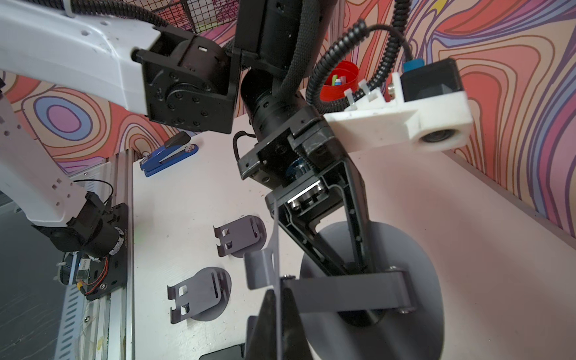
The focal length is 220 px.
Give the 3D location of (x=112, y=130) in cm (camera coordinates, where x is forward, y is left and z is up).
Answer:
(62.7, 51.2, 13.6)

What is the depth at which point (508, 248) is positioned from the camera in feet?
1.290

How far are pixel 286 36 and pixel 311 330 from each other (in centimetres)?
18.9

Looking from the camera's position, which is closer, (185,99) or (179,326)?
(185,99)

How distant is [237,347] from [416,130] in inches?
14.24

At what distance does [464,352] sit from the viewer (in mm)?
321

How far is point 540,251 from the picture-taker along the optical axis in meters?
0.386

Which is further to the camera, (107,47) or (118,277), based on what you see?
(118,277)

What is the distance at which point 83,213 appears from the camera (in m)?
0.378

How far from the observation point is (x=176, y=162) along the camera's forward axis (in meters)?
0.616

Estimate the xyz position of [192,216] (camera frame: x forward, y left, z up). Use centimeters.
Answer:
(50.1, 22.0, -7.7)

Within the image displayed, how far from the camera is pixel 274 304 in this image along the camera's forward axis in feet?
0.278

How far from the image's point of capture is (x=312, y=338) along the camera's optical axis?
141 millimetres

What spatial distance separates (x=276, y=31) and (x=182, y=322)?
429 millimetres

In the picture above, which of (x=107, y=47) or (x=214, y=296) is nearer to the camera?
(x=107, y=47)

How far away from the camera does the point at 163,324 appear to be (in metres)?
0.379

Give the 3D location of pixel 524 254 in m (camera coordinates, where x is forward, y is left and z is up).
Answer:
(0.386, -0.395, -0.115)

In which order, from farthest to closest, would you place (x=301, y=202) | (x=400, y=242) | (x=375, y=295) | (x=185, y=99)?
(x=185, y=99) > (x=301, y=202) > (x=400, y=242) > (x=375, y=295)

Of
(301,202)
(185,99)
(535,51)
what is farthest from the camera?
(535,51)

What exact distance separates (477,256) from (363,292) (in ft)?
1.346

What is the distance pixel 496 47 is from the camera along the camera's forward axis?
404mm

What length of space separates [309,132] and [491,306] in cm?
41.6

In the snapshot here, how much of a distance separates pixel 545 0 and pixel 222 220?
63.9 centimetres
